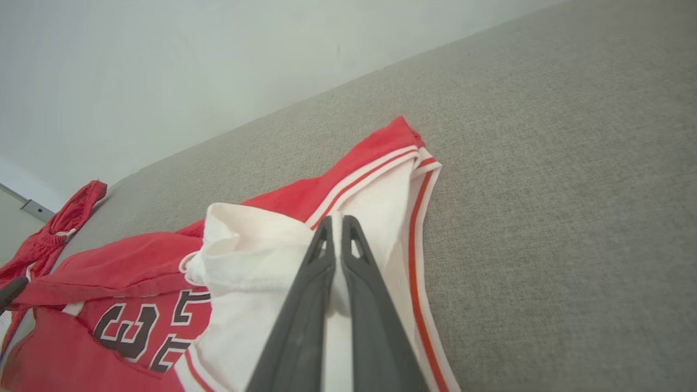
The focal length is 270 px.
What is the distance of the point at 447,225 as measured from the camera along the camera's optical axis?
145 mm

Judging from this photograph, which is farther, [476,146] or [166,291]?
[166,291]

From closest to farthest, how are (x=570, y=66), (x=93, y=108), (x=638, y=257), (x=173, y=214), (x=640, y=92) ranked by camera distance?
(x=638, y=257) < (x=640, y=92) < (x=570, y=66) < (x=173, y=214) < (x=93, y=108)

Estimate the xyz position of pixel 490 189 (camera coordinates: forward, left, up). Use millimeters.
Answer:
(148, -79, 2)

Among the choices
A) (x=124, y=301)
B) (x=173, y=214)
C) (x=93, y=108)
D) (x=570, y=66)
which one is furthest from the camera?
(x=93, y=108)

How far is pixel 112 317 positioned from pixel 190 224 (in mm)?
93

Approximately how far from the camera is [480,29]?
42.8 centimetres

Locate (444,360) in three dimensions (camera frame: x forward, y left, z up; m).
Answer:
(0.110, -0.040, -0.070)

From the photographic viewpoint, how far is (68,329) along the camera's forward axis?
0.673 ft

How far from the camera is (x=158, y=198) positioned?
32.9 centimetres

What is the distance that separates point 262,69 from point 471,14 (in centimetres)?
37.5

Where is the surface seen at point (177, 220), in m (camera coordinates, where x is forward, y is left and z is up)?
(0.272, 0.175, -0.028)

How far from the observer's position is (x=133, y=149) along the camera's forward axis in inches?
27.25

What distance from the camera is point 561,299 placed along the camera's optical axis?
10.5 centimetres

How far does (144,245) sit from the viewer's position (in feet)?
0.645

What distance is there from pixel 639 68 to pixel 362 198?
19.8cm

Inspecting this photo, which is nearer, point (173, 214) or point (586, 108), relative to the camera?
point (586, 108)

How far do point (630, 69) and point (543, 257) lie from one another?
150mm

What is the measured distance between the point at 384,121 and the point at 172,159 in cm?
36.2

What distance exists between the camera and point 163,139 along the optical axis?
25.90 inches

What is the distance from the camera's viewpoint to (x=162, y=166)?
42.1 cm

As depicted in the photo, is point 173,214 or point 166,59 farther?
point 166,59

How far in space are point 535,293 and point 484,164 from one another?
77 mm
